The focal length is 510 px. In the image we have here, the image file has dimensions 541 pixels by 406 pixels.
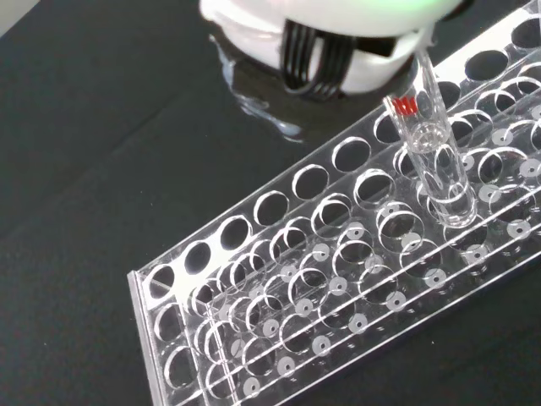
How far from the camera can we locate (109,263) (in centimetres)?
40.1

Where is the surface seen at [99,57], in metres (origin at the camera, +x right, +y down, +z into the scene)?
(-0.177, -0.149, 0.532)

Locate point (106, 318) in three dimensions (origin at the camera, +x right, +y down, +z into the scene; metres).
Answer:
(-0.121, 0.084, 0.379)

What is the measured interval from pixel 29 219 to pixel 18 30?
31.1 cm

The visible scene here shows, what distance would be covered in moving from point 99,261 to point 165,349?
0.575ft

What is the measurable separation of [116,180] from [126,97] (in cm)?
9.0

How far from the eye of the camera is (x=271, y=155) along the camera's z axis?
36.9 cm

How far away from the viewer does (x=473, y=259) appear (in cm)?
26.4

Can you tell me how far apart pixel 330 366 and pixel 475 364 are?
7.4 centimetres

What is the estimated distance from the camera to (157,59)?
48.3 centimetres

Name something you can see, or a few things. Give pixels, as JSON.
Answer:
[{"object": "rack", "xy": [337, 279]}]

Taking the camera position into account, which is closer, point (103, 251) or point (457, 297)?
point (457, 297)

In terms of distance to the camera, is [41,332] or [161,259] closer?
[161,259]

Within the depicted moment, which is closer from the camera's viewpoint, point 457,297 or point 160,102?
point 457,297

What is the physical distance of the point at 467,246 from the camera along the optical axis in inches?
10.58

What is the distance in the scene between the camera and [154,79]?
0.472 meters

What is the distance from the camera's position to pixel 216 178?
38.4 cm

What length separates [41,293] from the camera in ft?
1.389
